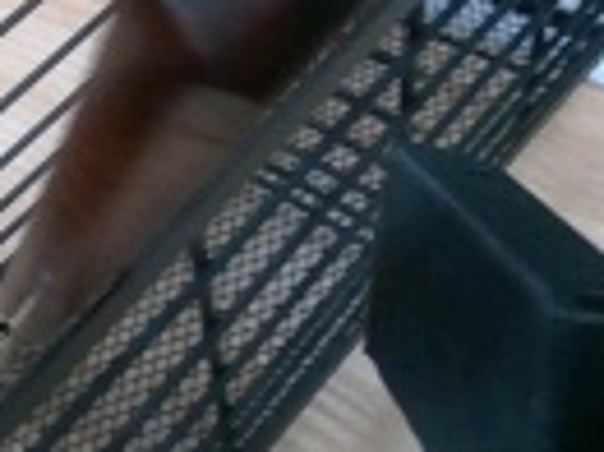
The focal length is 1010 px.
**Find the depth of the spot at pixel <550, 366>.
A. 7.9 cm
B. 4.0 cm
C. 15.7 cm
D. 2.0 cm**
A

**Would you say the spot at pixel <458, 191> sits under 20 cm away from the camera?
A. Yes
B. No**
A

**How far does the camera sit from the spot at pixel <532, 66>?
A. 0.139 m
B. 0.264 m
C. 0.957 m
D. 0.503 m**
B

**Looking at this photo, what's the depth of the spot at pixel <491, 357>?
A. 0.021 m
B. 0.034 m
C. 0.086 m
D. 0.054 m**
C

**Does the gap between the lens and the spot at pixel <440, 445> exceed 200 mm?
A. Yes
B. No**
B

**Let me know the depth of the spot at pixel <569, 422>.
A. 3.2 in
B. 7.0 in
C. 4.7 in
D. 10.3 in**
A

